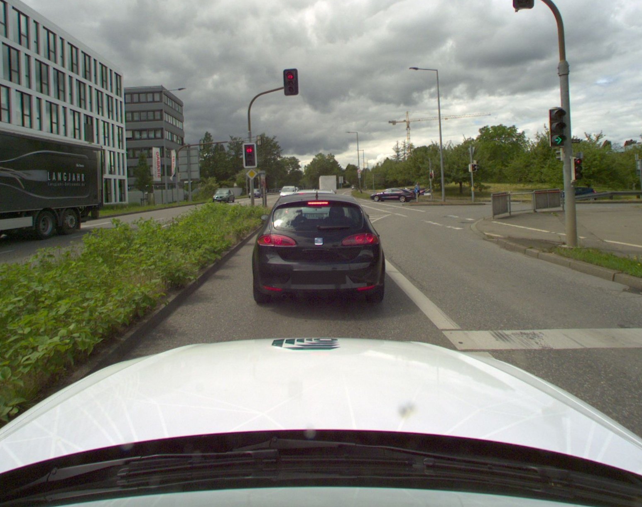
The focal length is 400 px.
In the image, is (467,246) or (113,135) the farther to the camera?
(113,135)

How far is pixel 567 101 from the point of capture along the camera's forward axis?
8629 millimetres

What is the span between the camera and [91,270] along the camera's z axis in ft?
18.5

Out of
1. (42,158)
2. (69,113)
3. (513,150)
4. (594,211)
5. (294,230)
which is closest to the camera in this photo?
(294,230)

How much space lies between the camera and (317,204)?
5.13 metres

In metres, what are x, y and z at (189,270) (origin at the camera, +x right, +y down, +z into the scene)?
(-1.89, 0.22, 5.78)

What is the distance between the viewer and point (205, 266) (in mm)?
7165

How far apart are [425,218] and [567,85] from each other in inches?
404

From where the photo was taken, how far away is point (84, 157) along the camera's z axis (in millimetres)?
14630

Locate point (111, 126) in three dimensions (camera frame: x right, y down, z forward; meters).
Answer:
(-26.88, -15.95, 48.27)

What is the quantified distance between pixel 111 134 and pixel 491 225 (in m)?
49.0

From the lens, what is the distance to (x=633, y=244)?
10.0 metres

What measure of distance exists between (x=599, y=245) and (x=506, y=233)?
2889mm

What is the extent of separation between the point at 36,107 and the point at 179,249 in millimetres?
38648

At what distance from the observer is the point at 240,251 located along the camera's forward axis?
31.8 feet

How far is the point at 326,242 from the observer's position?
195 inches

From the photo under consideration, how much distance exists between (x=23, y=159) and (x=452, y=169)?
4199cm

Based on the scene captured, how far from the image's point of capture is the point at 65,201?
1372 centimetres

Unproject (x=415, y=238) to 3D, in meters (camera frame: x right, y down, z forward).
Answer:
(2.73, -0.49, 12.02)

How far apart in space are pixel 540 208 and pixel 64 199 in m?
20.4

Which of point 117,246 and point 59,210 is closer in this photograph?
point 117,246

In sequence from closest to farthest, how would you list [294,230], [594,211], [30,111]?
[294,230] < [594,211] < [30,111]

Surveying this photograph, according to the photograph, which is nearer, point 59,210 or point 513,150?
point 59,210
